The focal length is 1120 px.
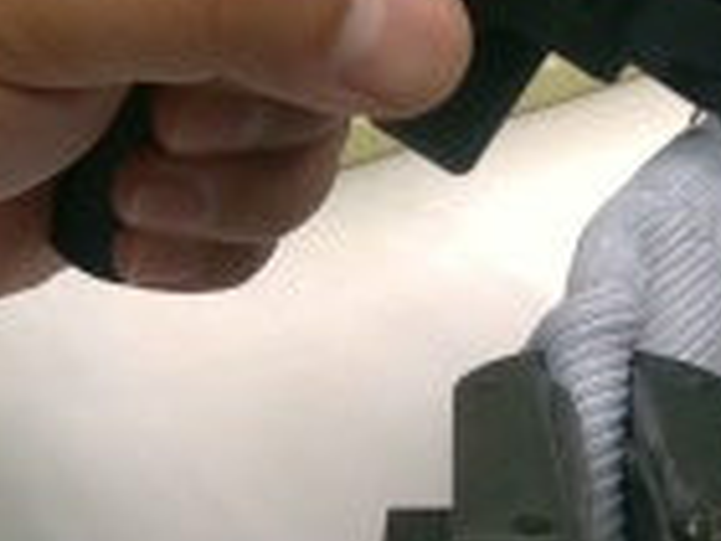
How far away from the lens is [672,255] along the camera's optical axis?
0.127 m

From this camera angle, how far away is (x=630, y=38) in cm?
13.5

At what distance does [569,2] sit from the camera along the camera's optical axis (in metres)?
0.132

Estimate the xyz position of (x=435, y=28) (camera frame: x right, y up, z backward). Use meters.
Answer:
(0.009, 0.026, -0.124)

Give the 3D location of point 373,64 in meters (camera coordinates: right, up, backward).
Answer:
(0.002, 0.022, -0.125)

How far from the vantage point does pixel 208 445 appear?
0.285 m

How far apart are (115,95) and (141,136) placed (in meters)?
0.015

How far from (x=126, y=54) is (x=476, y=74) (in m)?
0.044

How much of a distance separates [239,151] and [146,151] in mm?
13

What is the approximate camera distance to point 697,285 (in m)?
0.125

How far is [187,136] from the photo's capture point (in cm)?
16.4

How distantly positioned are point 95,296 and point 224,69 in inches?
8.59

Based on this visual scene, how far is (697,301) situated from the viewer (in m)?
0.123

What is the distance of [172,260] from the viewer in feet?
0.596

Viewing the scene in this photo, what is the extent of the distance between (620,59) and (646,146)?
11.87 inches

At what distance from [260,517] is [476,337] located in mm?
92

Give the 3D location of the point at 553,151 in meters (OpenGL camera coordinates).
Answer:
(0.073, 0.044, -0.419)

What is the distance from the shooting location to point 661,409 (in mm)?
91
